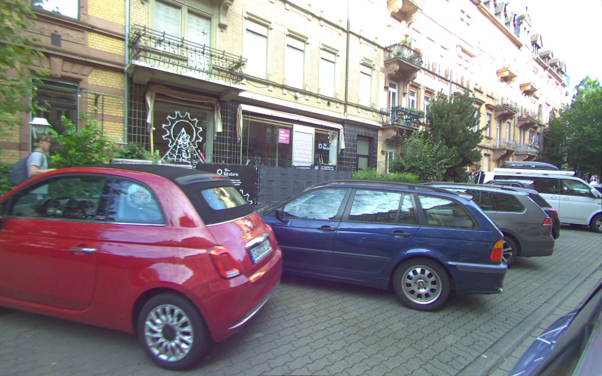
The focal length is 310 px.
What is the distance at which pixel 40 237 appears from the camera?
2.63 meters

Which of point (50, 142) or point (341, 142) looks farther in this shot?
point (341, 142)

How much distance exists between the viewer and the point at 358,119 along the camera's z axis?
54.0 feet

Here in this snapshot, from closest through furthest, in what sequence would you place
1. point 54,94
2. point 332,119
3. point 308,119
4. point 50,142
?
point 50,142 < point 54,94 < point 308,119 < point 332,119

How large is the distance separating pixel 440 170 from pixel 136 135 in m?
13.8

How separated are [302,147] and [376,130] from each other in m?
5.64

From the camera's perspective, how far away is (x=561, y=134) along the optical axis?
36961 millimetres

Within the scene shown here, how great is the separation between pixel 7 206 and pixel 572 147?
155 ft

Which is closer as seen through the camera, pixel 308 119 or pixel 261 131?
pixel 308 119

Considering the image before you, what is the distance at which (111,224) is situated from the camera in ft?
8.28

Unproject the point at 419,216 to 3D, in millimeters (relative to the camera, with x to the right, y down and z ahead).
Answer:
(1441, 363, 3670)

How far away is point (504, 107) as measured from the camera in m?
29.1

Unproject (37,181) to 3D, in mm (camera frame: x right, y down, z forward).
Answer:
(-2345, -27, 2809)

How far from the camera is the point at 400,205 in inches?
153

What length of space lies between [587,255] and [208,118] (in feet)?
38.8

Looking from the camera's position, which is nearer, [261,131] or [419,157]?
[419,157]

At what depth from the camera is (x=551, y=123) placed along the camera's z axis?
4094cm

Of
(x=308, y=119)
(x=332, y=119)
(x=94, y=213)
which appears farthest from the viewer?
(x=332, y=119)

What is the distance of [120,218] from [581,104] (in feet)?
153

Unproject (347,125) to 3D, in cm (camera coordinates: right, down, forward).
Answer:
(263, -296, 1625)

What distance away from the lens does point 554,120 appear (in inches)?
1393

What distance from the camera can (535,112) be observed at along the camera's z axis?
33317mm

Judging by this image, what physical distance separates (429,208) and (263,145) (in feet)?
47.6
